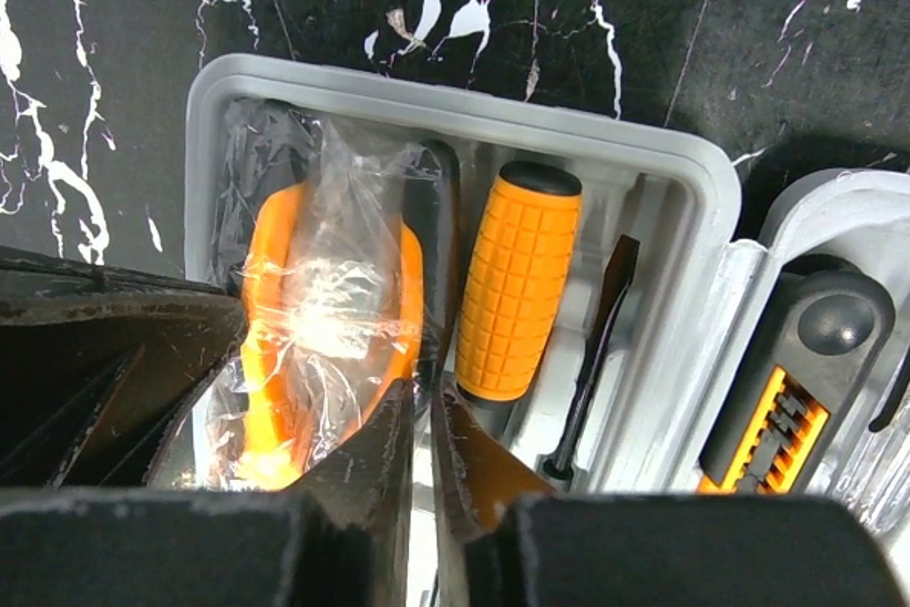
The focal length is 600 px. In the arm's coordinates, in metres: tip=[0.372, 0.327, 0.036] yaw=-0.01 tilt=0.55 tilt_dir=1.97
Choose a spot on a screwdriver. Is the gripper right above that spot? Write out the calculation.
Screwdriver: at (527, 229)
Going straight down, the gripper lands at: (426, 393)
Error right in the image: about 0.024 m
Error up in the image: about 0.044 m
Image right, in the arm's axes = (cos(yaw), sin(yaw)) = (cos(-0.01), sin(-0.01)) = (1.000, -0.010)
Image up, in the arm's axes = (-sin(yaw), cos(yaw)) = (0.010, 1.000)
Move = error right * image right + error up * image up = 0.024 * (1.000, -0.010) + 0.044 * (0.010, 1.000) = (0.024, 0.044) m
Target = tip + move = (0.372, 0.327) + (0.024, 0.044) = (0.396, 0.371) m
Distance to move = sqrt(0.024^2 + 0.044^2) = 0.050 m
Lined up (within 0.02 m)? 0.050 >= 0.02, so no
